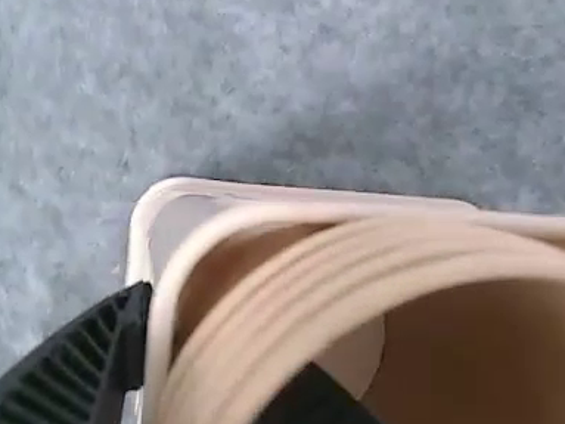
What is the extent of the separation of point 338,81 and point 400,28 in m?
0.033

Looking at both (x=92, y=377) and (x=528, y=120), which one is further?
(x=528, y=120)

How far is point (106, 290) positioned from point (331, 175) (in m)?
0.098

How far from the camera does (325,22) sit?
0.867 ft

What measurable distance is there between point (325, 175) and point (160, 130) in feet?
0.221

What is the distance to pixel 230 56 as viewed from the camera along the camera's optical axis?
0.256m

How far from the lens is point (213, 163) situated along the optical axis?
25.7 cm

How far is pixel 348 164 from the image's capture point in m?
0.269

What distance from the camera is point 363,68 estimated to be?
0.269 m

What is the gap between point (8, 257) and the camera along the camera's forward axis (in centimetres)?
24.1

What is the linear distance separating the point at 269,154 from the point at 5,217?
103 millimetres

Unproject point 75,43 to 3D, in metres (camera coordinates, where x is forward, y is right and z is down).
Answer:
(0.242, -0.077, -0.063)

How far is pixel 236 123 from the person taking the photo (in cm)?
25.8

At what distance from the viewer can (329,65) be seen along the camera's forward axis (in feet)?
0.871

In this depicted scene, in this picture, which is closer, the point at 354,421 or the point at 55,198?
the point at 354,421

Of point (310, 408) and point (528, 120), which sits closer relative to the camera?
point (310, 408)

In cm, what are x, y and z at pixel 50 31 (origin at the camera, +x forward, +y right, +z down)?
(24.0, -8.6, -6.7)

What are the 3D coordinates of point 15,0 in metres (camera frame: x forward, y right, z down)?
(0.236, -0.098, -0.078)

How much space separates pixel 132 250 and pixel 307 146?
0.079 meters

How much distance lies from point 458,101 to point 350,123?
0.149 ft

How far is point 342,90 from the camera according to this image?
267 mm
